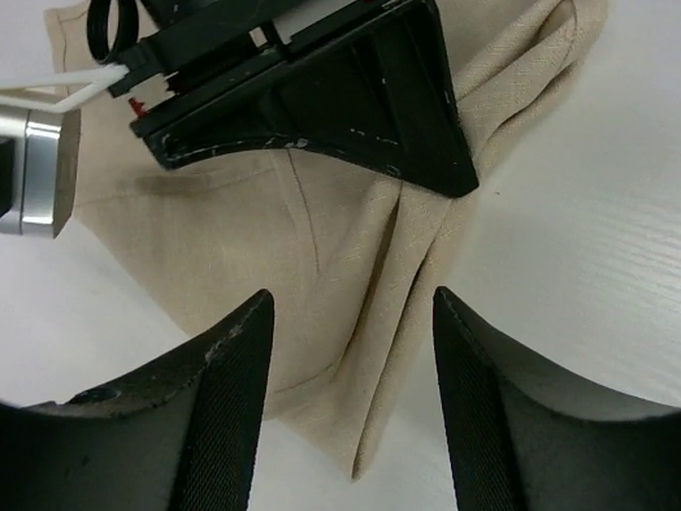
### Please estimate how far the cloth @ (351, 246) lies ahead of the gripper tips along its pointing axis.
~2.3 inches

